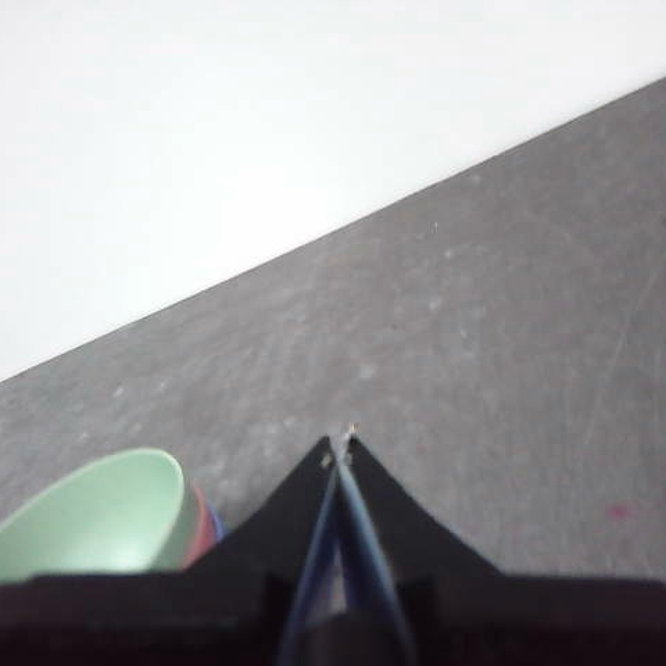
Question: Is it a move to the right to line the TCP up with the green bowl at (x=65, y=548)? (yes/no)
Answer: No

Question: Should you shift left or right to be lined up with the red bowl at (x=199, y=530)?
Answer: left

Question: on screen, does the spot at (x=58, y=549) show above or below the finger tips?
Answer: Below.

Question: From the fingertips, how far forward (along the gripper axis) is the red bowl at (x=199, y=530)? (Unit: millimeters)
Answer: 141 mm.

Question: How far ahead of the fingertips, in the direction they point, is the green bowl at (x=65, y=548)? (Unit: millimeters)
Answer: Roughly 198 mm.

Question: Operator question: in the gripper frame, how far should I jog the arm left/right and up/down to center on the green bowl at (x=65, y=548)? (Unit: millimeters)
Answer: 168 mm to the left; 193 mm down.

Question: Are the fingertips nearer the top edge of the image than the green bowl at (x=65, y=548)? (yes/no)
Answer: Yes.

